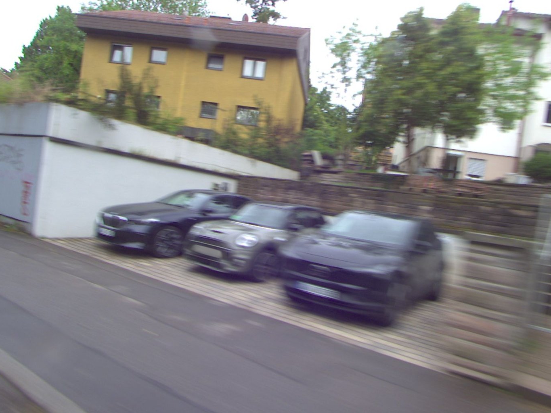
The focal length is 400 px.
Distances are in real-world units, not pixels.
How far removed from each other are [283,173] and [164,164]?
622 centimetres

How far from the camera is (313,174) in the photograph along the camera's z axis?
17.2 metres

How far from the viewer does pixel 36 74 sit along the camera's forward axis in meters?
10.1

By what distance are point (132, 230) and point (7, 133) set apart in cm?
507

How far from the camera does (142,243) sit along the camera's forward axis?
26.5 ft

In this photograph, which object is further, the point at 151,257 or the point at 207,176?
the point at 207,176

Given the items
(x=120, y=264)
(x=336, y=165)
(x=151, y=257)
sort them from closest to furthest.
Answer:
(x=120, y=264) → (x=151, y=257) → (x=336, y=165)

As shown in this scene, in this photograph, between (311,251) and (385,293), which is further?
(311,251)

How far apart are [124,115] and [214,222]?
15.3ft

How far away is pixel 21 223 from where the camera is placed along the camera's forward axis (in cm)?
957

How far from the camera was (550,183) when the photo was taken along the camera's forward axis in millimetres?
12380

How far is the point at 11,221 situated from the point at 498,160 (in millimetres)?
22172

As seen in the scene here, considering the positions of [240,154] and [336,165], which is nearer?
[240,154]

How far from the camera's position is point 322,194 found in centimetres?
1195

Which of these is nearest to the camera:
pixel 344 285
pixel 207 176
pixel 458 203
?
pixel 344 285

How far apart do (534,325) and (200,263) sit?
5.31 meters

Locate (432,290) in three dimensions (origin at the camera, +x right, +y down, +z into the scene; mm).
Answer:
(2825, 1455, 7062)

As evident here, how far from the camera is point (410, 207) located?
33.9ft

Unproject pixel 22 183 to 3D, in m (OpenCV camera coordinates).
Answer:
(-6.02, -0.52, 9.65)

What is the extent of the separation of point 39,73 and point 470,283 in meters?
10.8

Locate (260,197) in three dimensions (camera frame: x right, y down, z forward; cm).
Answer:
(-50, -30, 1329)

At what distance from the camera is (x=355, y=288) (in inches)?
198

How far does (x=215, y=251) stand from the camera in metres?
7.06
